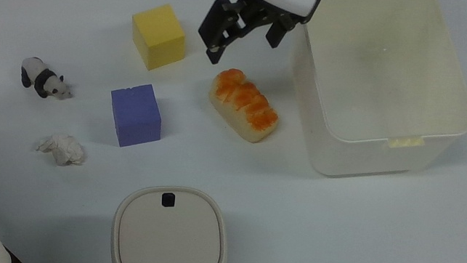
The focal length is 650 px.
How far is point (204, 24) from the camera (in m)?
0.76
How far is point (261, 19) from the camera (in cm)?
74.6
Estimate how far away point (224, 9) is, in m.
0.72
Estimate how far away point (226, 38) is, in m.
0.77
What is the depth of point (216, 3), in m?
0.73
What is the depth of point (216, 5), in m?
0.73
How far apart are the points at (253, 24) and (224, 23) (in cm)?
4.1
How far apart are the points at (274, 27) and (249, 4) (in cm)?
11.5
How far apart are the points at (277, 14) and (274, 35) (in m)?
0.08
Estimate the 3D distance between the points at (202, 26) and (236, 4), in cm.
5.0
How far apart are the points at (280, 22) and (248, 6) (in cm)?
10.5
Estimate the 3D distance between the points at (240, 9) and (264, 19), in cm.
3.2
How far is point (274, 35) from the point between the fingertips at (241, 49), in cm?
4.6
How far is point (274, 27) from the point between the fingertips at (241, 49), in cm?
5.0
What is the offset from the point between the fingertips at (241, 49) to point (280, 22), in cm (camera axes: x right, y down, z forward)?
4.8, -3.0, -1.5
